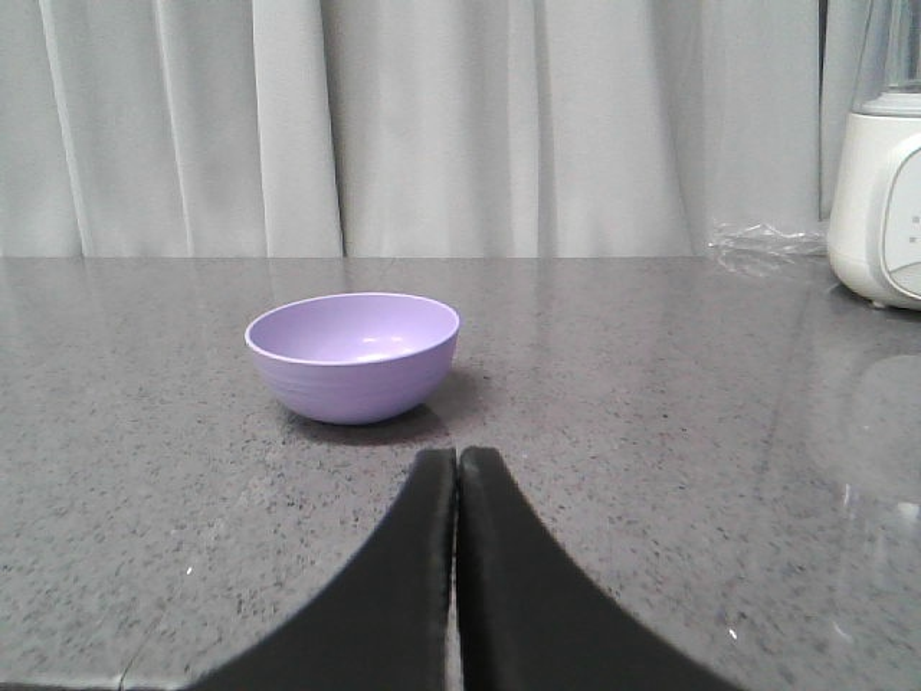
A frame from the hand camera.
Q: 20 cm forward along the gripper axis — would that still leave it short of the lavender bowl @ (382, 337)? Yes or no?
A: Yes
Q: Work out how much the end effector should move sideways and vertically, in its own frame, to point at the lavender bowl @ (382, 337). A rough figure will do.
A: Left 2 in, down 5 in
